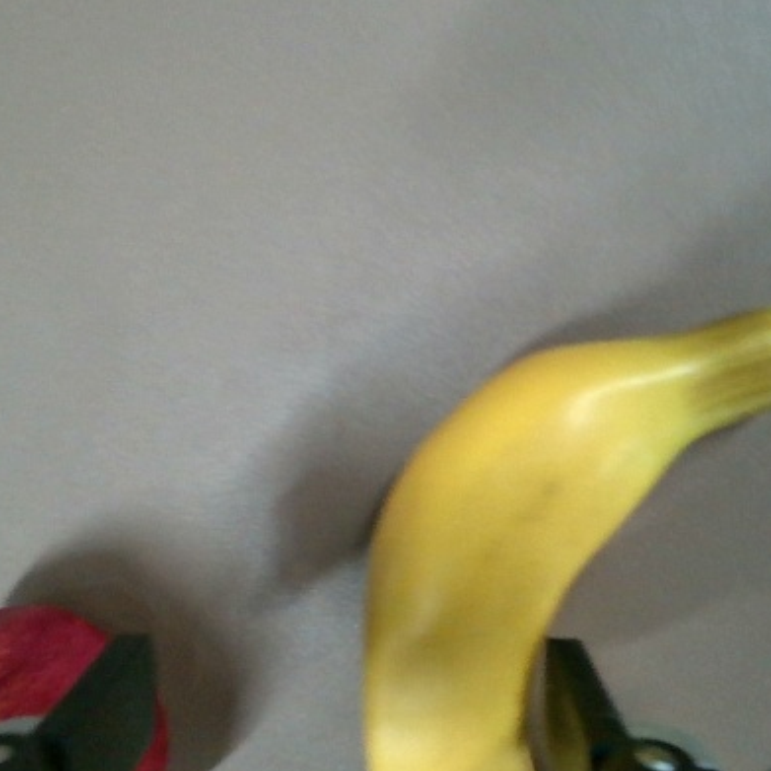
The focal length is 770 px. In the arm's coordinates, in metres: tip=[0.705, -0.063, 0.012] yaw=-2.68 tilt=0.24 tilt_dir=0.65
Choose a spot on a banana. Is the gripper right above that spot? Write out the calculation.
Banana: pixel (527, 547)
Spot straight below the gripper: (366, 655)
Error right in the picture ≈ 0.039 m
Error up in the picture ≈ 0.041 m
Picture right, in the arm's axes = (cos(yaw), sin(yaw)) = (cos(-2.68), sin(-2.68)) = (-0.895, -0.445)
Picture up, in the arm's axes = (-sin(yaw), cos(yaw)) = (0.445, -0.895)
Move = error right * picture right + error up * picture up = 0.039 * (-0.895, -0.445) + 0.041 * (0.445, -0.895) = (-0.017, -0.054) m
New position = tip + move = (0.705, -0.063) + (-0.017, -0.054) = (0.688, -0.117) m
Distance to move = sqrt((-0.017)^2 + (-0.054)^2) = 0.057 m
Lined up (within 0.02 m)? 0.057 >= 0.02, so no
